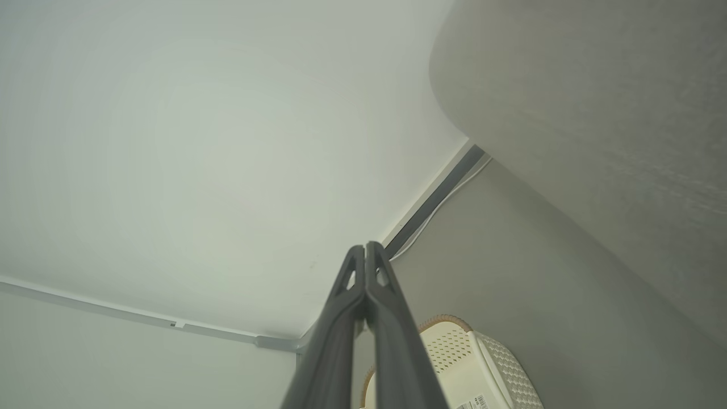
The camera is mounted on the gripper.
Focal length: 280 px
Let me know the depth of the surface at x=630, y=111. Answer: 15.2 centimeters.
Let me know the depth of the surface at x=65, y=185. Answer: 59.1 centimeters.
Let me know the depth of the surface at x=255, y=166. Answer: 65.5 centimeters.
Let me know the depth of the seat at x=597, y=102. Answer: 17.1 centimeters.
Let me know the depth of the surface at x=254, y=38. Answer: 50.6 centimeters.
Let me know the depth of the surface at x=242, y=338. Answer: 98.5 centimeters.
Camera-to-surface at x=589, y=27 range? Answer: 18.0 centimeters.
